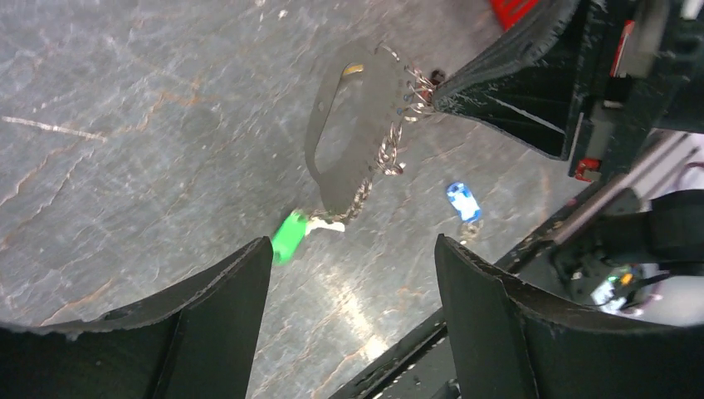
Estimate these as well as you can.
What is the Euclidean distance from the gripper fingertips to the blue key in mm?
=> Right now, the blue key is 286 mm from the gripper tips.
